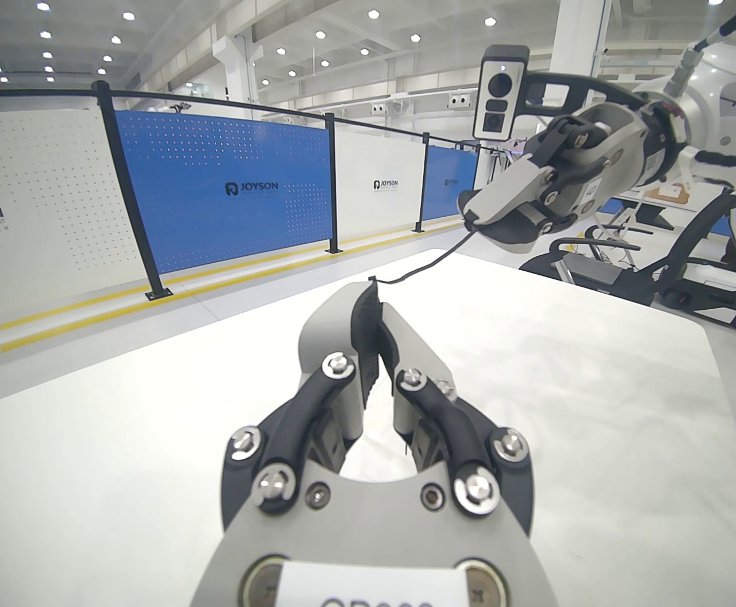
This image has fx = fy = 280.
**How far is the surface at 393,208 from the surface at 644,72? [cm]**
447.8 centimeters.

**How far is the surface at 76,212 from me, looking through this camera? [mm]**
1327 millimeters.

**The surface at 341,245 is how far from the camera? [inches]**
112.0 inches.

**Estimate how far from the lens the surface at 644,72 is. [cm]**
348.3 centimeters.

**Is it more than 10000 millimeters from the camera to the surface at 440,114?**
No.

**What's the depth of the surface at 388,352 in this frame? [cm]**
10.9 centimeters.

